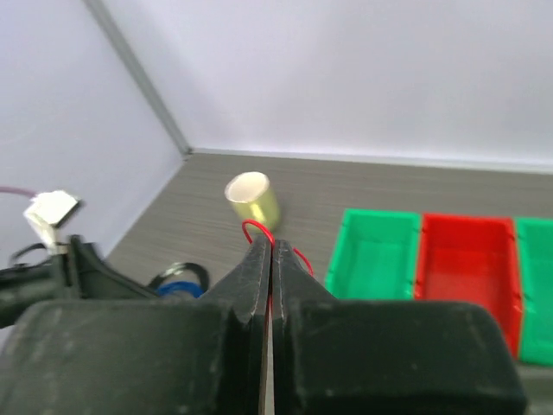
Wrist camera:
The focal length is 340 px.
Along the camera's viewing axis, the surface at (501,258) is 480mm out.
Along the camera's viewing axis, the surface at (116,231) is 899mm out.
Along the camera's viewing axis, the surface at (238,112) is 857mm out.
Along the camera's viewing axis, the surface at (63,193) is 381mm out.
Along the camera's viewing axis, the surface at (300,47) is 652mm out.
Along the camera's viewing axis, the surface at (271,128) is 849mm out.
